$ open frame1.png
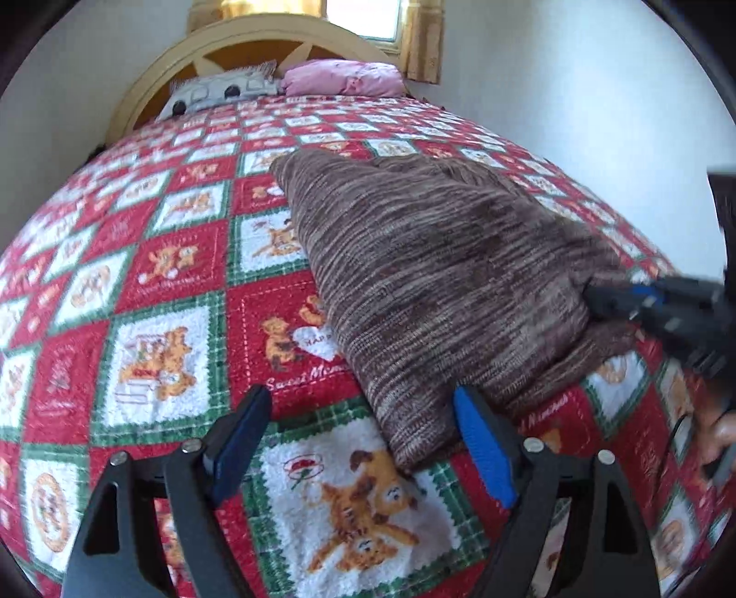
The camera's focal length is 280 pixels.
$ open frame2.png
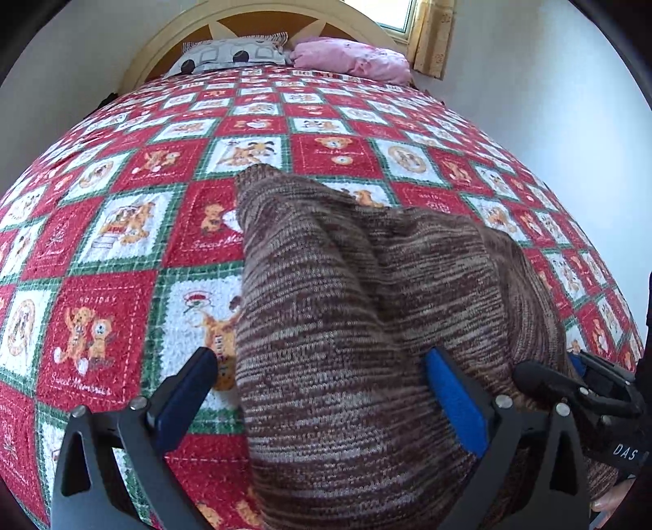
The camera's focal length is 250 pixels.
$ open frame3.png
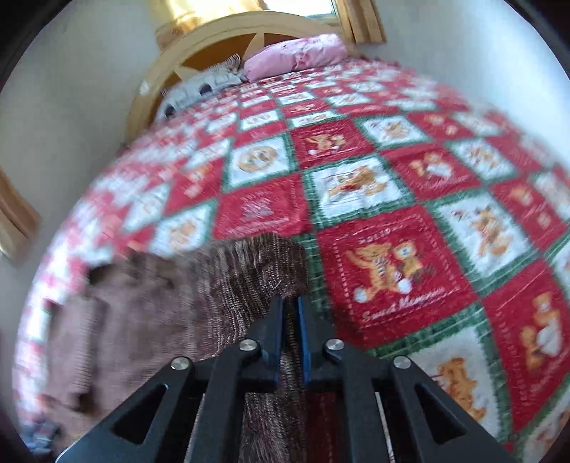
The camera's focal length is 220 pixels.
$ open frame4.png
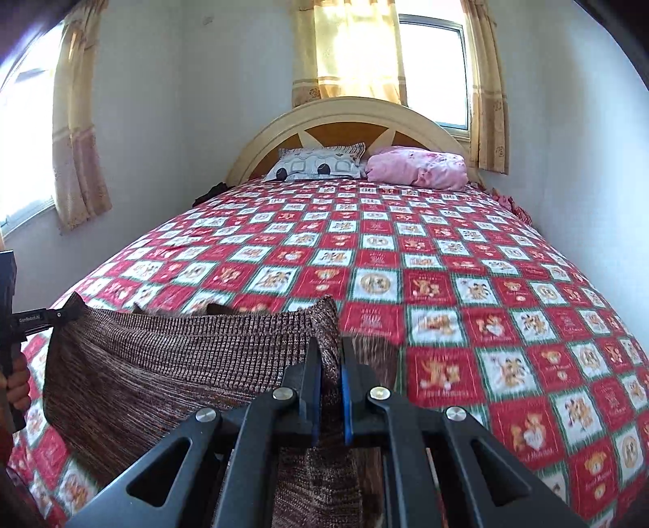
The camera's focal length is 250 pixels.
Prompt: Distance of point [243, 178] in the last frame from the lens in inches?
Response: 69.9 in

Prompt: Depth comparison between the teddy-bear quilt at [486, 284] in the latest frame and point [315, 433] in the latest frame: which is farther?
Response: the teddy-bear quilt at [486, 284] in the latest frame

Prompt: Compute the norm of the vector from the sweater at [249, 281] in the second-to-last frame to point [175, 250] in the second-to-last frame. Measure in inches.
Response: 4.4 in

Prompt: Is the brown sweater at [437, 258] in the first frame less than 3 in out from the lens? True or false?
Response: false

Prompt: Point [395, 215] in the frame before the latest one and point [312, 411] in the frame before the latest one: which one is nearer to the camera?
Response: point [312, 411] in the frame before the latest one

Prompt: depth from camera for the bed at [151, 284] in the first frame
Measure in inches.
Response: 6.7 in

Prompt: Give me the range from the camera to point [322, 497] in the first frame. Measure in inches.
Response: 3.8 in

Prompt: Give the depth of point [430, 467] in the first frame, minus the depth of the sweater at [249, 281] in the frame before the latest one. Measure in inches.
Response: -1.1 in

